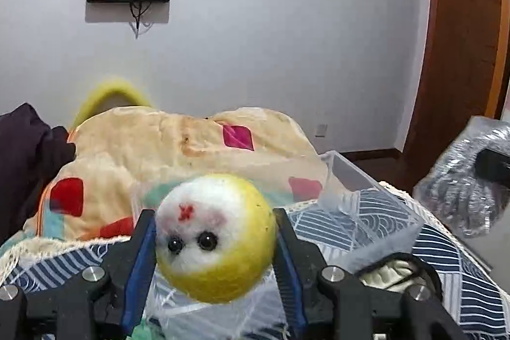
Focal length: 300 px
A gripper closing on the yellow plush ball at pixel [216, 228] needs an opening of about 1.6 in.
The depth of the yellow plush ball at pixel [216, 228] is 3.5 in.
